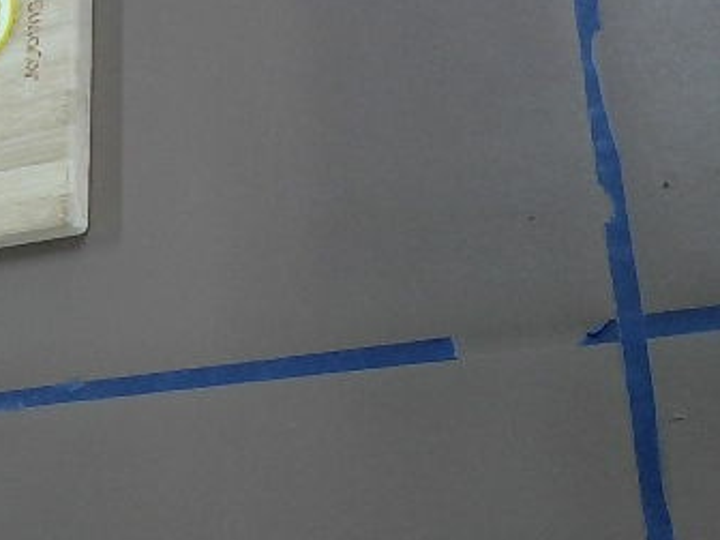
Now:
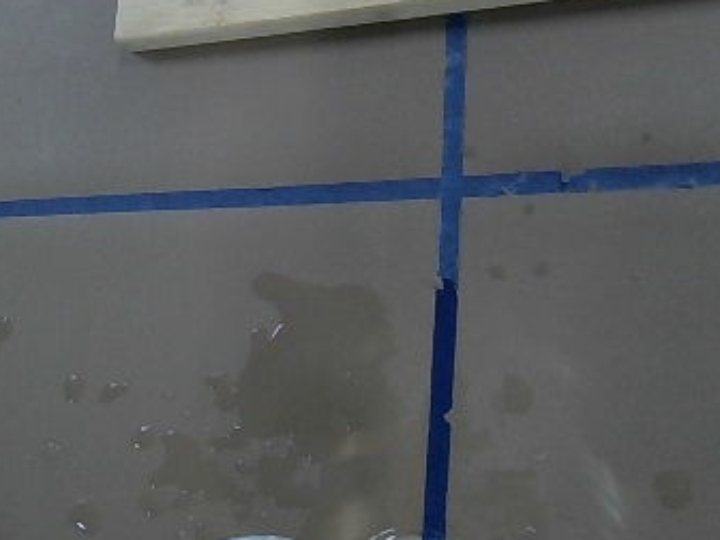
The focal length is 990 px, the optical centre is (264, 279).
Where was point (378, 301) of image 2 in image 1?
out of view
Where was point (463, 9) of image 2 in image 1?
out of view
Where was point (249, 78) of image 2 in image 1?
out of view
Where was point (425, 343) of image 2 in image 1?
out of view
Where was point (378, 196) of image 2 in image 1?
out of view
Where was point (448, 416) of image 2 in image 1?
out of view
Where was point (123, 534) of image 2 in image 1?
out of view
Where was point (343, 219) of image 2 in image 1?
out of view
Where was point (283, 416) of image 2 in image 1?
out of view
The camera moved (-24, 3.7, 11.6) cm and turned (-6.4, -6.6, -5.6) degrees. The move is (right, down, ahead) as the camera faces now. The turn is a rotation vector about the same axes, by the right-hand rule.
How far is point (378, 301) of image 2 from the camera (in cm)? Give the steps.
Match in image 1: out of view, so can't triangulate
Depth by eye ≈ 45.6 cm
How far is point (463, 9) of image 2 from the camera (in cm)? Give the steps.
Match in image 1: out of view, so can't triangulate
Depth by eye ≈ 45.4 cm
